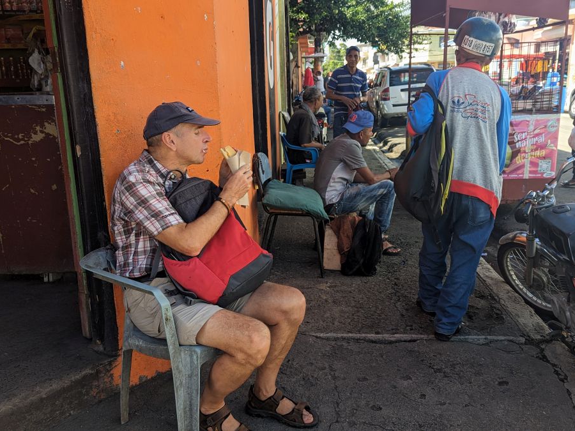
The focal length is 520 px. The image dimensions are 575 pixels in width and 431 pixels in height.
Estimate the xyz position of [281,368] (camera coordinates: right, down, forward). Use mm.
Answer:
(-30, 813, 2783)

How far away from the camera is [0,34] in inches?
157

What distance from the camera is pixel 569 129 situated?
43.1 feet

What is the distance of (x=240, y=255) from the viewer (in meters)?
2.18

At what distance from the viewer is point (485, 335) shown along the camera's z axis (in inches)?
121

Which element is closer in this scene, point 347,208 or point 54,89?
point 54,89

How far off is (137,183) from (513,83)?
4944 mm

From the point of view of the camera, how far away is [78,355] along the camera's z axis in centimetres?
257

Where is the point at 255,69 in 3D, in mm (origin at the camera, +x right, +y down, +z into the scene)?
(-294, -1376, 4931)

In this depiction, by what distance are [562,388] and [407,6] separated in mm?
24413

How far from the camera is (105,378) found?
252cm

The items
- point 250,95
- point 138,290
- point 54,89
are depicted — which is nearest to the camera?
point 138,290

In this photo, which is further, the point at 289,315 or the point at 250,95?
the point at 250,95

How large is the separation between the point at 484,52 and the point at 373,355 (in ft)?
5.88

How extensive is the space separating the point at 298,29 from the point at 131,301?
695 inches

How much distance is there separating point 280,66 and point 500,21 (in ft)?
12.4

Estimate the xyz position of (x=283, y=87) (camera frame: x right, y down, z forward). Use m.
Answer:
(-0.07, -2.33, 9.46)

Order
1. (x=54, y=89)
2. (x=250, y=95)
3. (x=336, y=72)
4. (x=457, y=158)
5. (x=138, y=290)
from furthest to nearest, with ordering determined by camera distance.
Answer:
(x=336, y=72) → (x=250, y=95) → (x=457, y=158) → (x=54, y=89) → (x=138, y=290)

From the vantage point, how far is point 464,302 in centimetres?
297

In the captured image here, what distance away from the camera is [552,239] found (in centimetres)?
308

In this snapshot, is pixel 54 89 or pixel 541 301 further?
pixel 541 301

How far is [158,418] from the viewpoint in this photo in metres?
2.40

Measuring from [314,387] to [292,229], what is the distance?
2.75m
